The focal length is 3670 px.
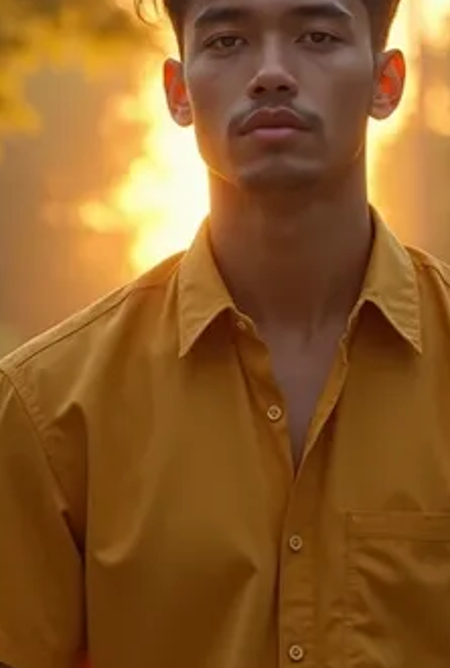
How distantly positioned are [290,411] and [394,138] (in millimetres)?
72274

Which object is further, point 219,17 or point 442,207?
point 442,207

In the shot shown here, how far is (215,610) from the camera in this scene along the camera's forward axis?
11.9 feet

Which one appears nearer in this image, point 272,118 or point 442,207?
point 272,118

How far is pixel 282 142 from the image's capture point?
3.71m

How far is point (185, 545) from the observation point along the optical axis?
3617 millimetres

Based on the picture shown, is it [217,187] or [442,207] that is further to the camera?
[442,207]

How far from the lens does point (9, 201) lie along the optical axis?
78190 millimetres

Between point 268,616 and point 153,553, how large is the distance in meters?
0.13

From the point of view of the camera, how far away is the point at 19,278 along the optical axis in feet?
256

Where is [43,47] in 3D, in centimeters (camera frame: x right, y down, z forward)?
(-113, -178, 2294)

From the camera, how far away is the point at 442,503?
3.67 metres

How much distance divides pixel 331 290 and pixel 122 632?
0.46 m

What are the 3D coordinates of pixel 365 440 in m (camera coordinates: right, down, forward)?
(0.14, 0.11, 3.69)

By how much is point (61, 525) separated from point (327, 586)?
283 mm

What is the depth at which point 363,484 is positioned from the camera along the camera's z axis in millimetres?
3673

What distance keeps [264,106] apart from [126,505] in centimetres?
42

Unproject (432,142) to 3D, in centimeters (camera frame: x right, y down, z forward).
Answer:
(384, -354, 6792)

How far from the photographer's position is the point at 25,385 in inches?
147

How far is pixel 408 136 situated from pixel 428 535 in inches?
2738

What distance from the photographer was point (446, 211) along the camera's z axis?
217ft
